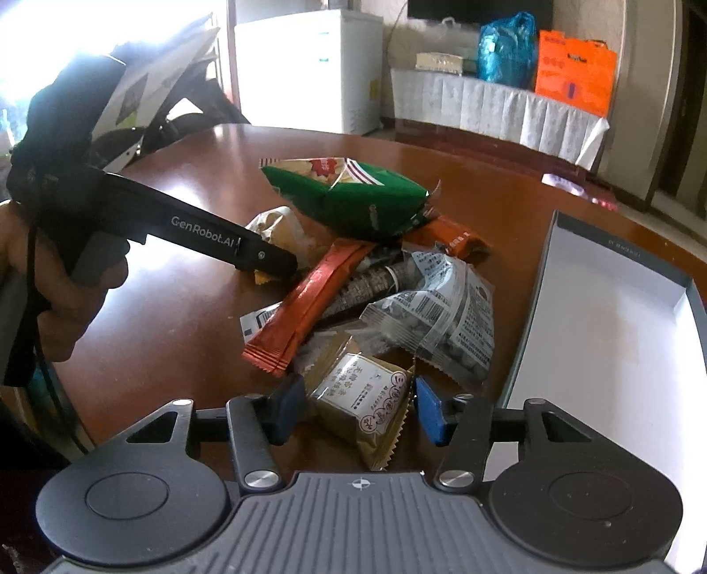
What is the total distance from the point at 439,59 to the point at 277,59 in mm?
970

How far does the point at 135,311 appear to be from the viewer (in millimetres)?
229

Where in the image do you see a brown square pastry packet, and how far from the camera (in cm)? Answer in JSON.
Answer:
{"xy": [367, 398], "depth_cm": 12.3}

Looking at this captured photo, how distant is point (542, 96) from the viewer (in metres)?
1.246

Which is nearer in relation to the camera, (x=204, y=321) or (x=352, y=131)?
(x=204, y=321)

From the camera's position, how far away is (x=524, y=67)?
4.058 feet

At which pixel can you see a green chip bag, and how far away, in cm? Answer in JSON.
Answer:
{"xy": [354, 199], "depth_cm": 22.0}

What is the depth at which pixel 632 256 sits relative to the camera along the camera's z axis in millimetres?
225

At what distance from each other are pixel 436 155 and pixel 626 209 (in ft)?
6.177

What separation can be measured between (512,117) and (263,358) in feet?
5.833

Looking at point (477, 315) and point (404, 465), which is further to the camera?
point (477, 315)

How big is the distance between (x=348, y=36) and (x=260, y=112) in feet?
2.714

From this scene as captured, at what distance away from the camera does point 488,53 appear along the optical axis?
1281mm

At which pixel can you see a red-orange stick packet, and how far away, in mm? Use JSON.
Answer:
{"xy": [305, 305], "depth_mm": 197}

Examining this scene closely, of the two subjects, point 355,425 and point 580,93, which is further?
point 580,93

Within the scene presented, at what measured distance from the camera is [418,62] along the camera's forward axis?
146.4 centimetres

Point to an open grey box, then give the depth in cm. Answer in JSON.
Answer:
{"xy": [619, 247], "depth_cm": 23.1}

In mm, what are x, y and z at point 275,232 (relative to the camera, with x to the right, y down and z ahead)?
(-61, -46, 226)

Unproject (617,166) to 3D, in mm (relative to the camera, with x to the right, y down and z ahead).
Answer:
(1621, -829, 1468)

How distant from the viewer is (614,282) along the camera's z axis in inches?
9.45

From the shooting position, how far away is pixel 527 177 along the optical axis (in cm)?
41.5
